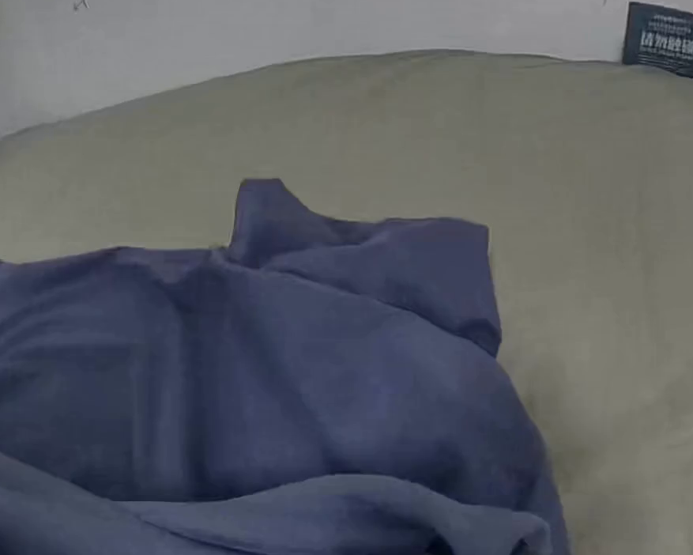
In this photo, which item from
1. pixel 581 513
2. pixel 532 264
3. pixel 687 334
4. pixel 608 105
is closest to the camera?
pixel 581 513

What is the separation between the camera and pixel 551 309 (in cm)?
23.6

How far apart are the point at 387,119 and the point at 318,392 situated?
0.40 meters

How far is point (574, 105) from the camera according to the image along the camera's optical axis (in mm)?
482

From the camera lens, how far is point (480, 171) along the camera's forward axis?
369 mm

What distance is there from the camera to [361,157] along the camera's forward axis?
42.4 centimetres

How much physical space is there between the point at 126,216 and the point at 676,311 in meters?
0.48

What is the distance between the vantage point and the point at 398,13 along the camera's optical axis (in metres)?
0.79

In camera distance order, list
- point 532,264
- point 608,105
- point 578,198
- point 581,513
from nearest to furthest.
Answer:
1. point 581,513
2. point 532,264
3. point 578,198
4. point 608,105

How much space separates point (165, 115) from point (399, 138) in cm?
47.7

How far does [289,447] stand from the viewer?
0.17 meters

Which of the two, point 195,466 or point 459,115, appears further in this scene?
point 459,115

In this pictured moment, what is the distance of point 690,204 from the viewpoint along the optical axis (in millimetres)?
287

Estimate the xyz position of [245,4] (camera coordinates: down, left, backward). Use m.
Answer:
(-0.559, 0.244, -0.838)

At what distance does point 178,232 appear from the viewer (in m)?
0.38

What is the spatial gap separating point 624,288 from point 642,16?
759mm

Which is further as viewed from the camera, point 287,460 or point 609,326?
point 609,326

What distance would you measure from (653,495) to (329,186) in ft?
1.09

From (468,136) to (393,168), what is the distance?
96mm

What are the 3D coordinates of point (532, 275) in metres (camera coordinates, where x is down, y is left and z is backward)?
(-0.003, -0.113, -0.260)

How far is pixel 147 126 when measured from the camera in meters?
0.69

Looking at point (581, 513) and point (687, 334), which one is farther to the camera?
point (687, 334)

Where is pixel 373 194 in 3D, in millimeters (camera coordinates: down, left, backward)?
(-68, -20, -367)
